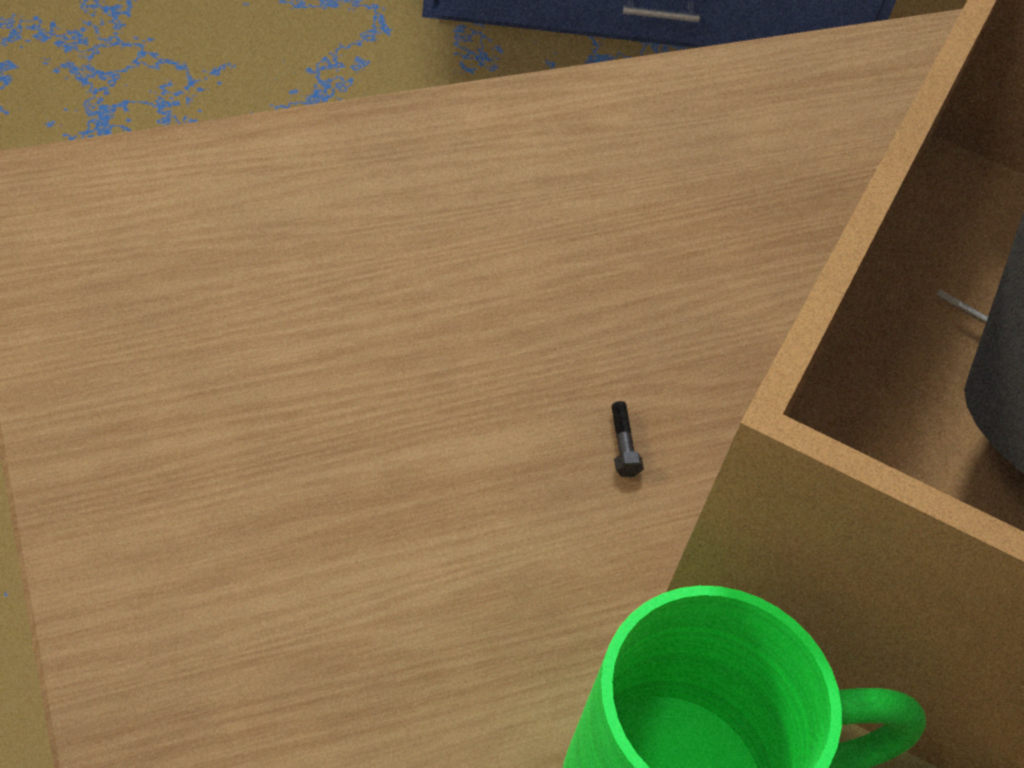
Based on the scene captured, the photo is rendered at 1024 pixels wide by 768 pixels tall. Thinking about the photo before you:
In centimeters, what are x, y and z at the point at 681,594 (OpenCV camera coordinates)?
(4.9, 6.1, 40.8)

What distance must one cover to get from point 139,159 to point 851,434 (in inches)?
12.17

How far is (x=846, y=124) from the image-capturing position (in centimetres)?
65.2

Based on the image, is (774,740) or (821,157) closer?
(774,740)

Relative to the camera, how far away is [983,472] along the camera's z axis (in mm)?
539

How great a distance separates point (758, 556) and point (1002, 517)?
14.3cm

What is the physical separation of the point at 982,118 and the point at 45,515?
43.0 centimetres

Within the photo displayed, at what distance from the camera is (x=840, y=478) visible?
1.274ft

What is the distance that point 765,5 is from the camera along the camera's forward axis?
197.8 cm

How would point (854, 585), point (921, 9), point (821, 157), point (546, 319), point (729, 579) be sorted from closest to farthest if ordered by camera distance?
1. point (854, 585)
2. point (729, 579)
3. point (546, 319)
4. point (821, 157)
5. point (921, 9)

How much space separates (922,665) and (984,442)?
14.4cm

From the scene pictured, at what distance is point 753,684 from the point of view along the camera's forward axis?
43.8cm

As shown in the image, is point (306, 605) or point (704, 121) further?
point (704, 121)

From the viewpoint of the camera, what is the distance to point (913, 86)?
67.3cm

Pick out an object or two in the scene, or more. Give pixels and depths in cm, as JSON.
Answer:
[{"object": "mug", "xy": [729, 693], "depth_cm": 45.1}]

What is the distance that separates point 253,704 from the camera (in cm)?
45.4

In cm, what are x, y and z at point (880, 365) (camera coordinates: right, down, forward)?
(14.7, -0.7, 56.4)

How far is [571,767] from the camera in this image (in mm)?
431
